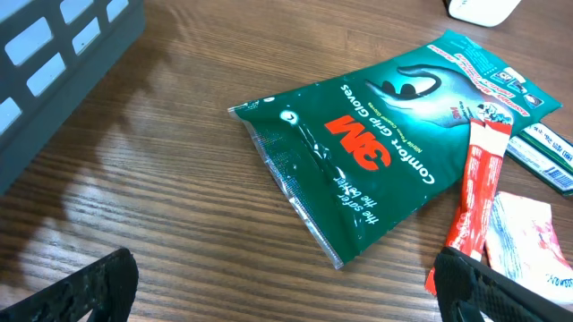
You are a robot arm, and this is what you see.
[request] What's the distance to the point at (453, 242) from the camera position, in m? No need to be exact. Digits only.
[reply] 0.20
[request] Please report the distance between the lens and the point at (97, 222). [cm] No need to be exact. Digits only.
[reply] 17
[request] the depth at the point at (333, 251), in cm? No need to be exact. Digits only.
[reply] 18
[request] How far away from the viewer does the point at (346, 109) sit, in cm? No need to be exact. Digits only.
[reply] 25
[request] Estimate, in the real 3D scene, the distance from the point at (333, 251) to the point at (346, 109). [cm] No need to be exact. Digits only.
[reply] 12
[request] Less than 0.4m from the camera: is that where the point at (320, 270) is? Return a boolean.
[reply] true
